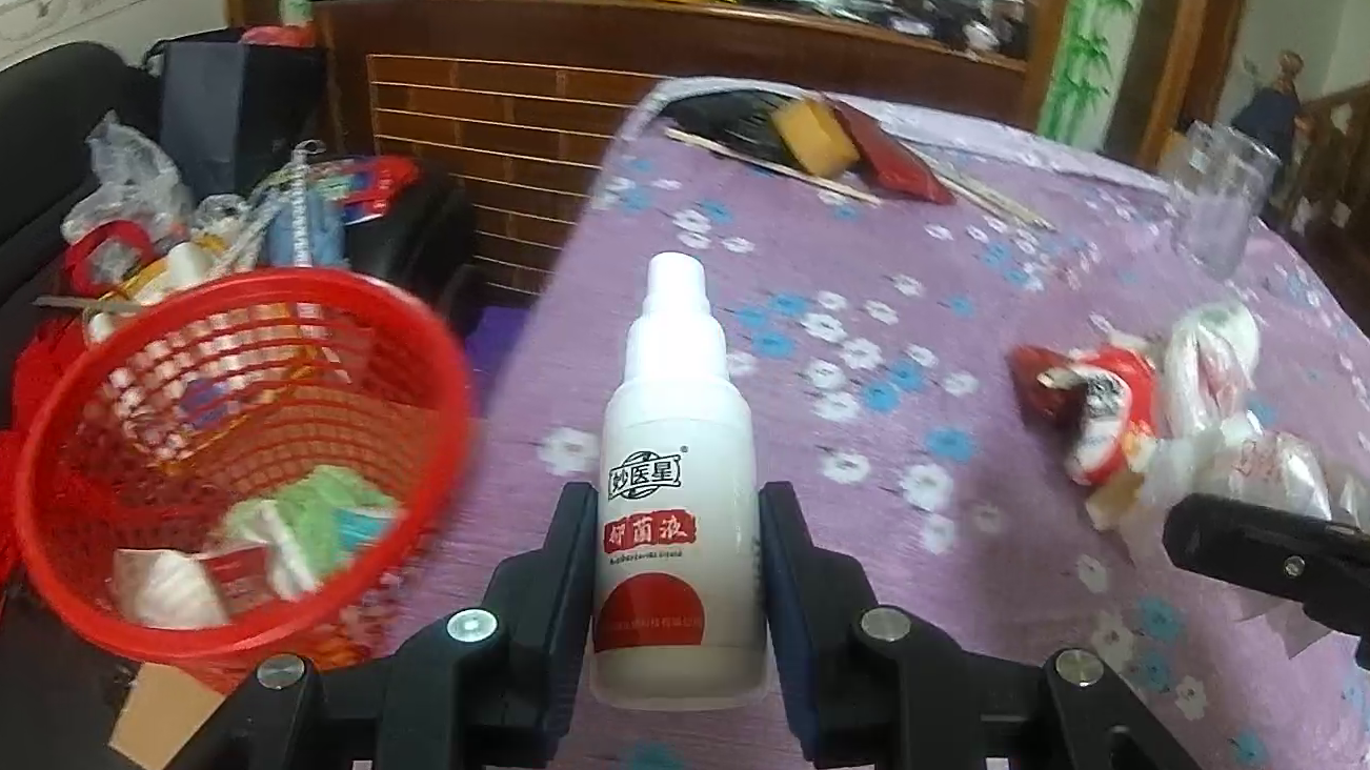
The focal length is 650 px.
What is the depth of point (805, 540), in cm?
10.0
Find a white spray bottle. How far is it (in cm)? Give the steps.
Location: (680, 473)
Edge pixels: (598, 482), (757, 482)
Apparent span = 757 - 598 = 159 px
Physical span ≈ 2.8 cm
Distance = focal length · physical span / apparent span = 650 · 2.8 / 159 = 11.4 cm
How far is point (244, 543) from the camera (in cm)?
25.4
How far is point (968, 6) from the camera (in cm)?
83.2
